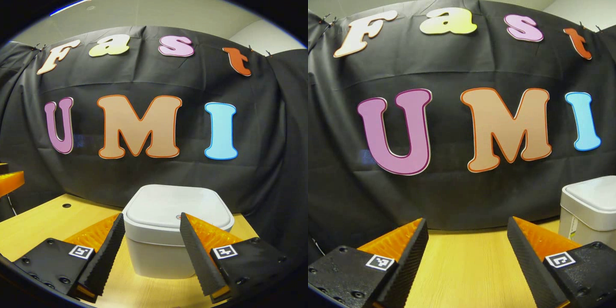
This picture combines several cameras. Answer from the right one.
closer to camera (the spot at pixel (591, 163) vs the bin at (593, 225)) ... The bin at (593, 225)
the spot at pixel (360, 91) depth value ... 0.487 m
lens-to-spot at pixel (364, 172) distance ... 0.518 m
